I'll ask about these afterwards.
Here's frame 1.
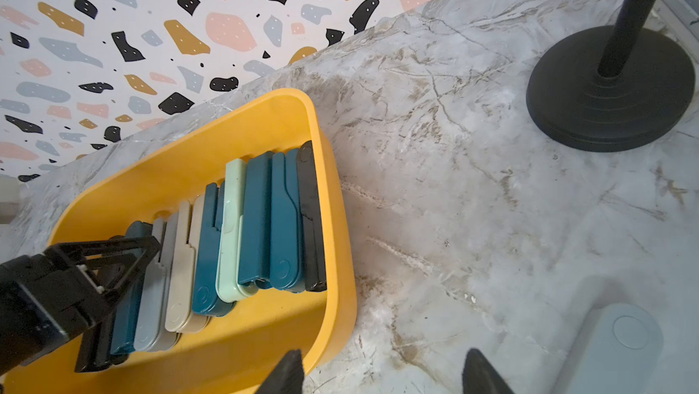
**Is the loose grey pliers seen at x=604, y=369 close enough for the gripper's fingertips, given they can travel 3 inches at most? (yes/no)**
no

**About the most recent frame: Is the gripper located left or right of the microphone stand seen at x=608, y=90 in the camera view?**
left

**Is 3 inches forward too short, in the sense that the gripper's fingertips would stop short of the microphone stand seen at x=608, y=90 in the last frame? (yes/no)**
yes

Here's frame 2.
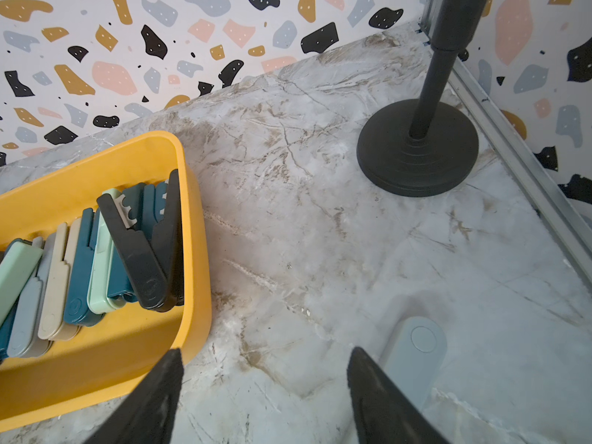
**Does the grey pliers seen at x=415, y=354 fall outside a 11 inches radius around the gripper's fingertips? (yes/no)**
no

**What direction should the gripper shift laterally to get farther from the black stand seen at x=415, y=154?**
left

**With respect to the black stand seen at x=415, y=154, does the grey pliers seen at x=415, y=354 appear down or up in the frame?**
down

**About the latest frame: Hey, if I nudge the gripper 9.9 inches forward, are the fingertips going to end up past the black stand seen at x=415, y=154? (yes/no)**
yes

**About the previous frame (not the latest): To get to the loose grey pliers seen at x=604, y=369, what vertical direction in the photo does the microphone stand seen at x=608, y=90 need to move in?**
down

